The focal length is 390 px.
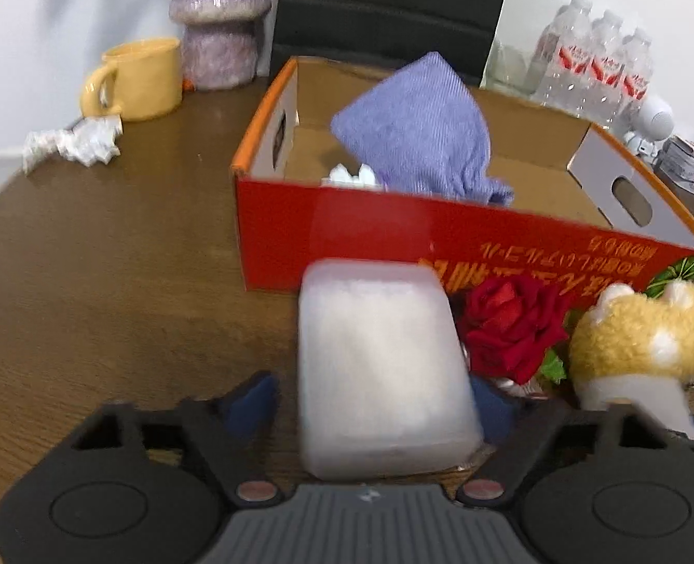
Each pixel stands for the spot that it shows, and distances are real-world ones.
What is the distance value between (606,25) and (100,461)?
0.685 meters

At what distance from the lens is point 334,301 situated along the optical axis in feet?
0.507

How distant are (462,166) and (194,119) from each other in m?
0.294

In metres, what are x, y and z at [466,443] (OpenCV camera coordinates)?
(0.040, 0.056, 0.121)

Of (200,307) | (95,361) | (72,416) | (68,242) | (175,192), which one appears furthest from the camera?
(175,192)

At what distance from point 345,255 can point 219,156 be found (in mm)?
191

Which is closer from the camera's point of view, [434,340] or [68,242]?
[434,340]

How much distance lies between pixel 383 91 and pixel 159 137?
0.745 feet

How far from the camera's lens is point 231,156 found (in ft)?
1.020

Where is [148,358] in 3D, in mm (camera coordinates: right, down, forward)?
(-97, 37, 169)

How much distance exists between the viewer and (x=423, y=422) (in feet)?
0.401

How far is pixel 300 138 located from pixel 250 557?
347 millimetres

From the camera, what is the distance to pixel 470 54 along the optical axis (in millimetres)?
383

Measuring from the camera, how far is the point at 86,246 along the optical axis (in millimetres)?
217

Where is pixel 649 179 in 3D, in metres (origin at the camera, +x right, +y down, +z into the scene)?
(0.273, -0.094, 0.265)

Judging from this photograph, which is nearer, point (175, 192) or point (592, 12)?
point (175, 192)

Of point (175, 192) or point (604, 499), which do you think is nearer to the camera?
point (604, 499)

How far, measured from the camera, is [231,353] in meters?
0.178

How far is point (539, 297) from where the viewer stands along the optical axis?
165mm

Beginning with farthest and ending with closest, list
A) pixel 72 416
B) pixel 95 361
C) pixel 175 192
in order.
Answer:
pixel 175 192 → pixel 95 361 → pixel 72 416

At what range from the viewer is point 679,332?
0.134 m

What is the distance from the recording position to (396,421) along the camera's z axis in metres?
0.122

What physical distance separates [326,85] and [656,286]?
0.325m
